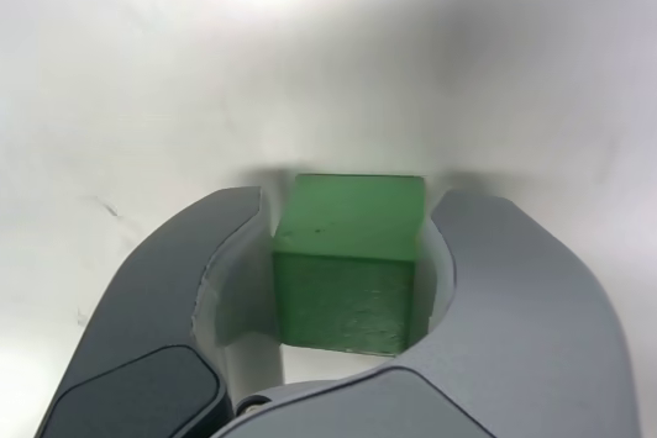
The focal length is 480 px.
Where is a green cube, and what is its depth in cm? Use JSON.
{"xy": [350, 264], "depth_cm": 11.9}
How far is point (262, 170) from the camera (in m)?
0.162
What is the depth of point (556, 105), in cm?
13.1
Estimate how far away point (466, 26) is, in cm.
12.3
